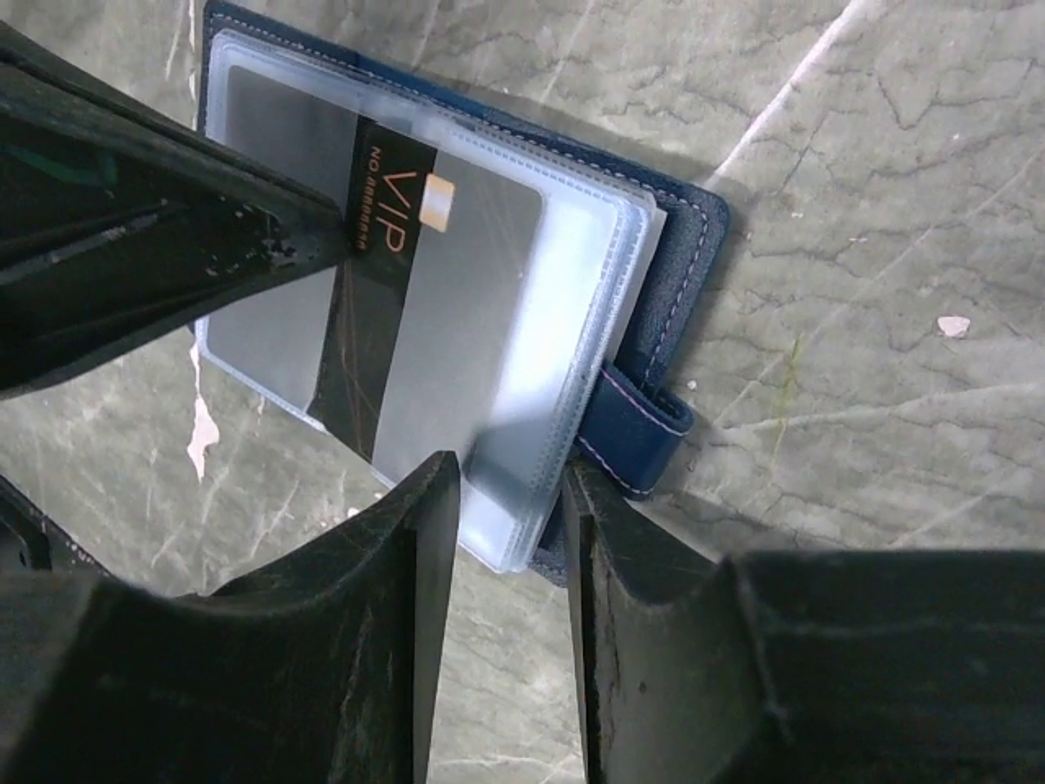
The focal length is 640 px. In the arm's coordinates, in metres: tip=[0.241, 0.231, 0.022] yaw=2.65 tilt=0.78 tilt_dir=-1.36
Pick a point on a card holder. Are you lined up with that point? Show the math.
Card holder: at (637, 423)
Where the gripper would land if lowered vertically: (521, 459)
Offset right in the image ≈ 0.027 m
Offset up in the image ≈ 0.015 m
Image right, in the arm's axes = (cos(yaw), sin(yaw)) = (cos(2.65), sin(2.65)) = (-0.882, 0.472)
Image up, in the arm's axes = (-sin(yaw), cos(yaw)) = (-0.472, -0.882)
Move = offset right · image right + offset up · image up = 0.027 · (-0.882, 0.472) + 0.015 · (-0.472, -0.882) = (-0.031, 0.000) m
Goal = tip + move = (0.241, 0.231) + (-0.031, 0.000) = (0.210, 0.231) m
Length of the move = √((-0.031)² + 0.000²) = 0.031 m
Lined up (within 0.02 m)? 0.031 ≥ 0.02, so no
